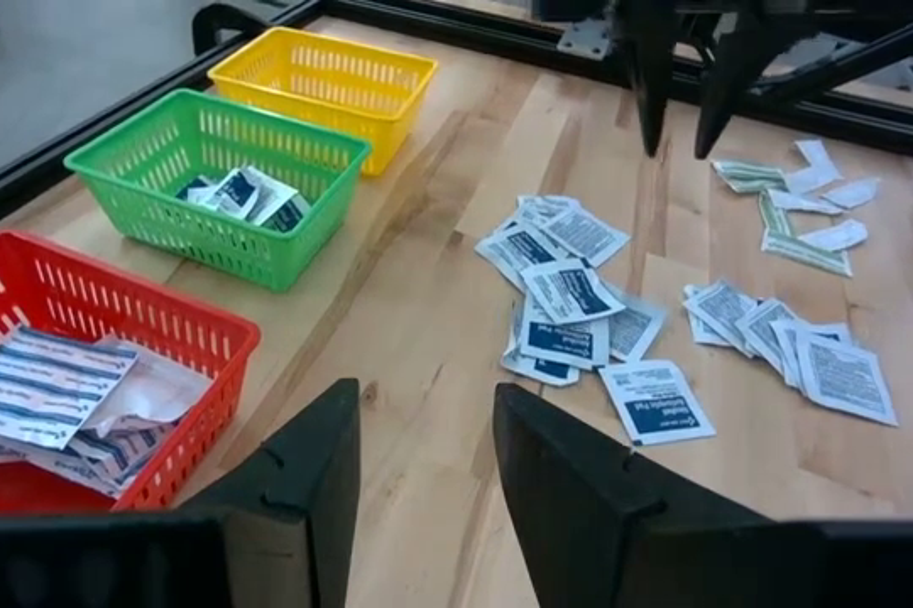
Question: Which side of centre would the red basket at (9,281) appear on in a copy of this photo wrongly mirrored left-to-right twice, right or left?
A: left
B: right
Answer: A

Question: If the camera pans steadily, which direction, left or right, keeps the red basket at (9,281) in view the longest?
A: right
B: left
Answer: B

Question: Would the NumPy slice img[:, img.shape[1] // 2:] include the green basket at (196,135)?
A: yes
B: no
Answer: B

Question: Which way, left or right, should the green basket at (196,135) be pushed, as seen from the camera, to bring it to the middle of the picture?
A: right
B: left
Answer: A

